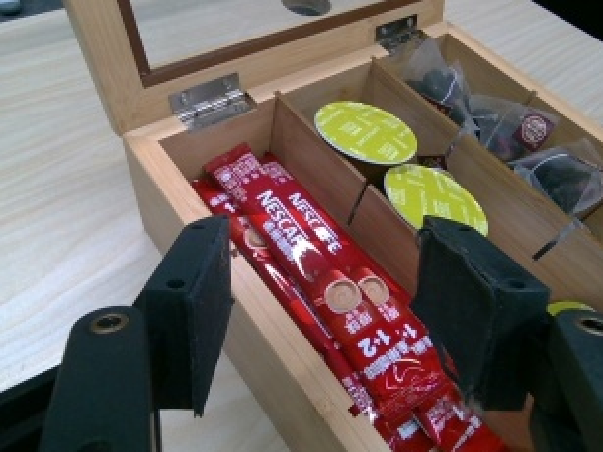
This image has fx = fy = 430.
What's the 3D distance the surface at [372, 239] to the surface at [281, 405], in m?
0.086m.
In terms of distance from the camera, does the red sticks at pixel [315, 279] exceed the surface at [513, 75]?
No.
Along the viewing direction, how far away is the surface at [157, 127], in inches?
7.7in.
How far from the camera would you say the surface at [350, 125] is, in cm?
21.5cm.
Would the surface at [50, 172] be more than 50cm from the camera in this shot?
No.
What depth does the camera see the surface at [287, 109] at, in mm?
218mm.
